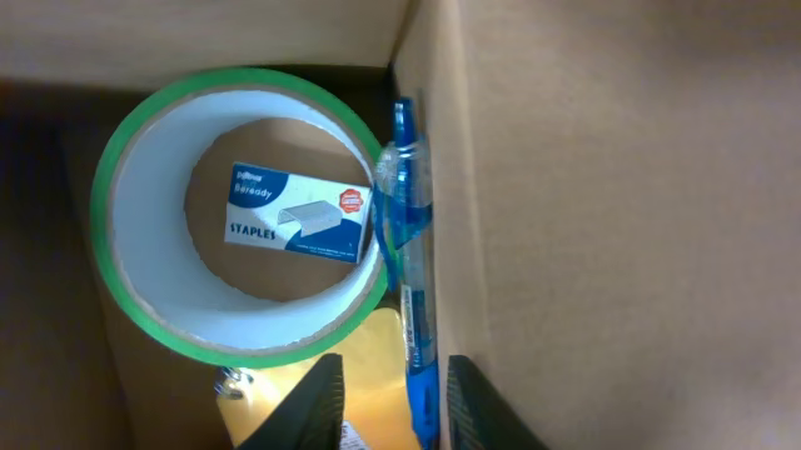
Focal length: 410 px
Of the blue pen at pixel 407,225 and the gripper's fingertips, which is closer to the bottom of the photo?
The gripper's fingertips.
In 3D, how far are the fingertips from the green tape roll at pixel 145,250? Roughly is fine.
Roughly 9 cm.
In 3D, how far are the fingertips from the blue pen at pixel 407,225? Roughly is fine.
Roughly 4 cm.
